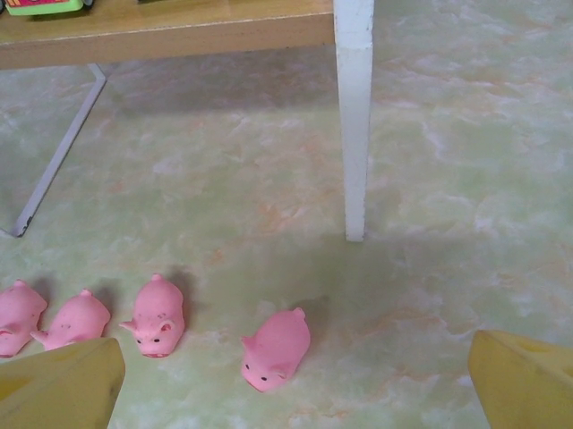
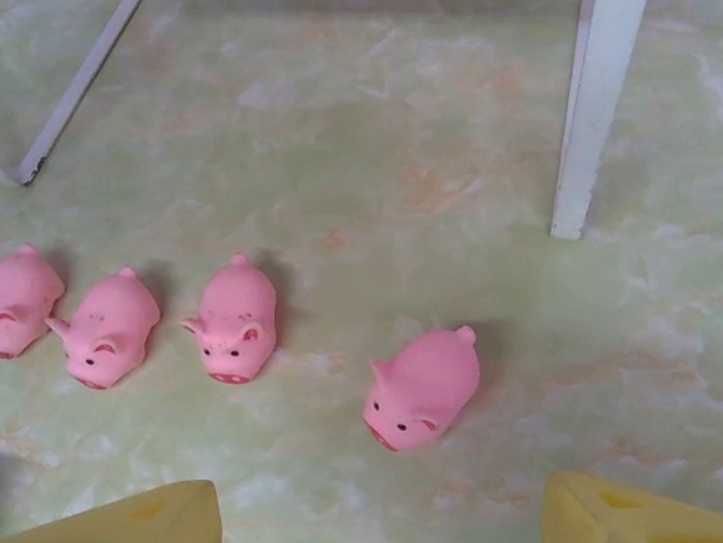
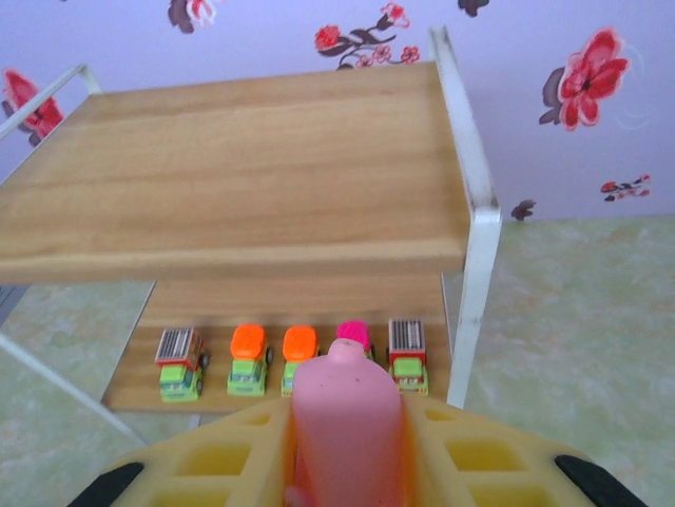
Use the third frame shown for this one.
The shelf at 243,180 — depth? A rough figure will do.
about 23 centimeters

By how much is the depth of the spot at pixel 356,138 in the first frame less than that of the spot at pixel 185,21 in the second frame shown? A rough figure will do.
21 centimeters

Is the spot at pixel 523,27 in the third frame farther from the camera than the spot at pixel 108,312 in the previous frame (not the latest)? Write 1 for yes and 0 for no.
1

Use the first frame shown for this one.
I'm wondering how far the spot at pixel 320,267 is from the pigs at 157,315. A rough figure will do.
about 11 centimeters

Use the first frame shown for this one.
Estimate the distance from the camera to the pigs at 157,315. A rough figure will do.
about 21 centimeters

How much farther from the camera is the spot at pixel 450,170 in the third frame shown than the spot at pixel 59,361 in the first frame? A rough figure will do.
14 centimeters

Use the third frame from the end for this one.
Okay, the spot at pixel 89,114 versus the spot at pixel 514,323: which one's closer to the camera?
the spot at pixel 514,323

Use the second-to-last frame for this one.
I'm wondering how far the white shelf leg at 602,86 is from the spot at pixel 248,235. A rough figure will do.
about 17 centimeters

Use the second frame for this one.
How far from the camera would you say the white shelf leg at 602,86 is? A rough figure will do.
about 16 centimeters

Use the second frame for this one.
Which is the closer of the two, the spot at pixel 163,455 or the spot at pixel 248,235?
the spot at pixel 163,455

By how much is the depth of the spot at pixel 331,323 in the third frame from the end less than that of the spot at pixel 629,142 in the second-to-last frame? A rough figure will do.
4 centimeters

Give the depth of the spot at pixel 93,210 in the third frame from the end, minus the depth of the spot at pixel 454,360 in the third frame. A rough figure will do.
6 centimeters

